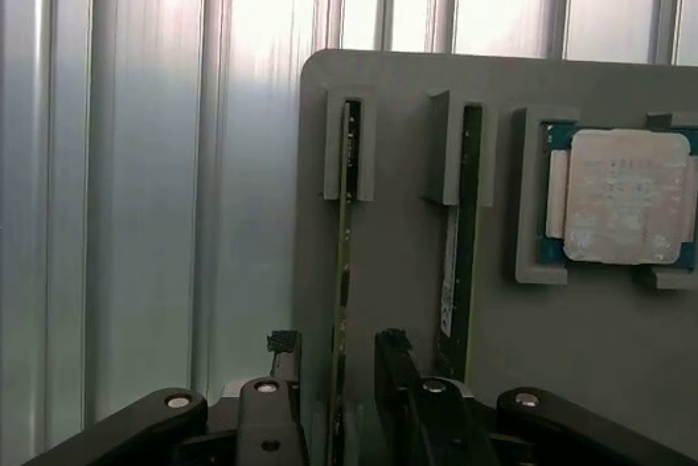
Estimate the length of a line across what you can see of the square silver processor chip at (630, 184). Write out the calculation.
Real size ≈ 4.3 cm
Edges: (625, 263), (635, 130)
Size in the image = √((635 − 625)² + (263 − 130)²) = 133 px
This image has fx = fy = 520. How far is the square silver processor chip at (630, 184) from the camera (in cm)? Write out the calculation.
Distance = focal length × real size / size in the image = 520 × 4.3 / 133 = 16.8 cm
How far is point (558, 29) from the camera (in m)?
0.183
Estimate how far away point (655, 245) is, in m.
0.168
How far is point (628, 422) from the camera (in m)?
0.185
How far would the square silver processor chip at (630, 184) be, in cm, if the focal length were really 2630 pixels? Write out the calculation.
Distance = focal length × real size / size in the image = 2630 × 4.3 / 133 = 85.0 cm
